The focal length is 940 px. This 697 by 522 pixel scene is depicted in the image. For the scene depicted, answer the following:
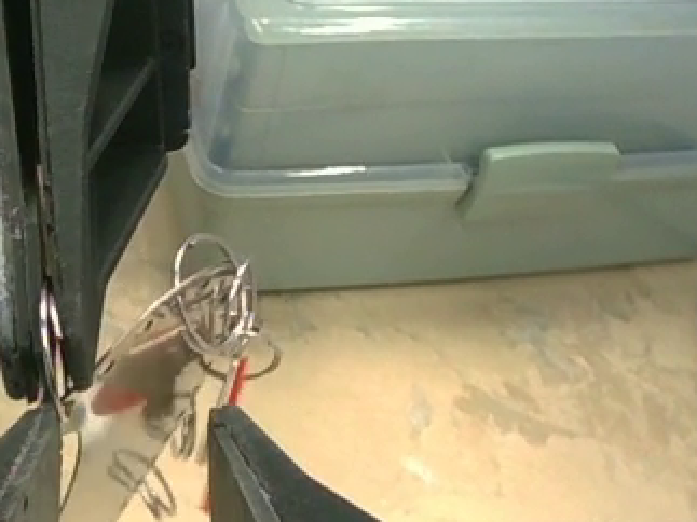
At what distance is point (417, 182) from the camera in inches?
22.97

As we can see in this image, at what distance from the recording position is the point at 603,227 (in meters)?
0.69

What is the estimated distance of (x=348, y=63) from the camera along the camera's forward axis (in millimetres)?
529

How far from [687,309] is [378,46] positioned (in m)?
0.34

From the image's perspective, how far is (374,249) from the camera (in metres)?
0.63

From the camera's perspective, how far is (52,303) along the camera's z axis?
14.8 centimetres

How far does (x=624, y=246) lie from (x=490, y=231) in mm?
123

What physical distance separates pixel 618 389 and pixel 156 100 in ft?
1.71

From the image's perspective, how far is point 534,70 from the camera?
0.58 metres

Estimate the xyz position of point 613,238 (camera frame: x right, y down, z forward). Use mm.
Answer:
(180, -17, 709)

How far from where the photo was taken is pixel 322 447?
0.57 metres

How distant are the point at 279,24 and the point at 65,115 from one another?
369mm

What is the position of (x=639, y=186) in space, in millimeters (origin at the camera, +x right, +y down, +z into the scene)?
(184, -49, 661)

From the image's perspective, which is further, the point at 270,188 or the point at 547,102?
the point at 547,102

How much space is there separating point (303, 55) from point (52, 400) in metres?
0.40

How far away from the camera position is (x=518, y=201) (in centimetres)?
62.9

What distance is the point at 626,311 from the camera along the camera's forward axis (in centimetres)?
71.9

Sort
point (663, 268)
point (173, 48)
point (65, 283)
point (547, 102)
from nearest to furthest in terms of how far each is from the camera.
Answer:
point (65, 283) < point (173, 48) < point (547, 102) < point (663, 268)

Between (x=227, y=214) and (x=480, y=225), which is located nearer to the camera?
(x=227, y=214)

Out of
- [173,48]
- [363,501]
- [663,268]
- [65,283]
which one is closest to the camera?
[65,283]

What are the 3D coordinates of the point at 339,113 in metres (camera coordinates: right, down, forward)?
(-0.007, -0.086, 0.551)

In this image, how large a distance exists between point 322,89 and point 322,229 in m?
0.10

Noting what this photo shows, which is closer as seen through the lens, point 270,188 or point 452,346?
point 270,188
